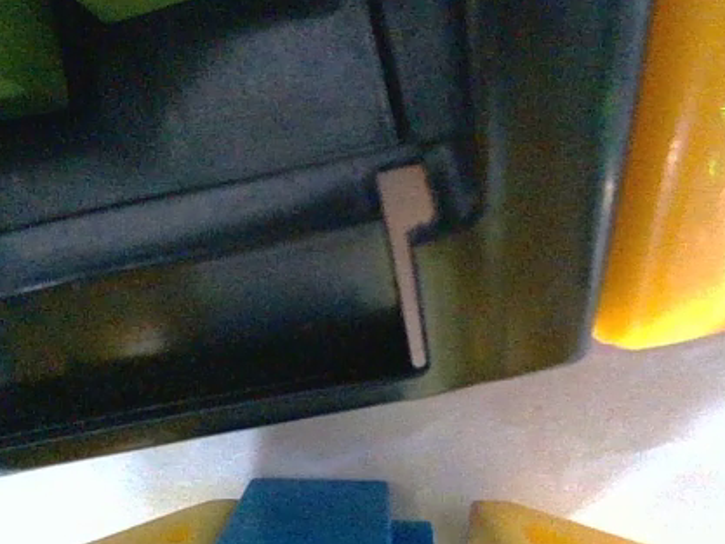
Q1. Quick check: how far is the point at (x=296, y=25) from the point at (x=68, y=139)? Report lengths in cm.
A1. 3.4 centimeters

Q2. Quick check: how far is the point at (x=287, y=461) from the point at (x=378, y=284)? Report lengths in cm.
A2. 5.0 centimeters

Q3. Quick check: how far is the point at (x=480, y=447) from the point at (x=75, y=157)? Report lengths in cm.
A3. 6.8 centimeters

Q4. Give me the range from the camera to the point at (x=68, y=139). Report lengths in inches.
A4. 3.6 inches

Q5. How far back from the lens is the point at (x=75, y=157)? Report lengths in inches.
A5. 3.6 inches

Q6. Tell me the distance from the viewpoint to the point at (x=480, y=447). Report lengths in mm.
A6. 93 millimeters

